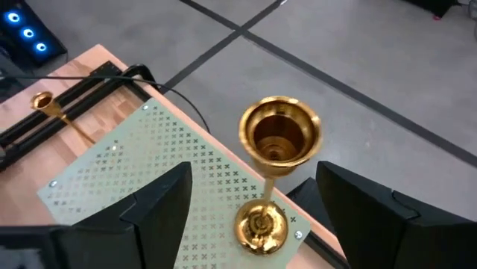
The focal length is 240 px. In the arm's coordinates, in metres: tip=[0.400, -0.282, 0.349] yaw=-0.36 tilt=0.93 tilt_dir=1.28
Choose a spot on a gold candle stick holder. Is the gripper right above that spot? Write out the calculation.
Gold candle stick holder: at (43, 103)
Where the gripper would land: (263, 244)
Offset right in the picture ≈ -0.317 m
Offset up in the picture ≈ 0.187 m
Picture right, in the arm's axes = (cos(yaw), sin(yaw)) = (cos(-0.36), sin(-0.36)) = (0.936, -0.352)
Picture up, in the arm's axes = (-sin(yaw), cos(yaw)) = (0.352, 0.936)
Move = offset right · picture right + offset up · picture up = -0.317 · (0.936, -0.352) + 0.187 · (0.352, 0.936) = (-0.231, 0.287) m
New position = tip + move = (0.400, -0.282) + (-0.231, 0.287) = (0.169, 0.005) m
Distance to move = √((-0.231)² + 0.287²) = 0.368 m
Lined up (within 0.02 m)? 0.368 ≥ 0.02, so no
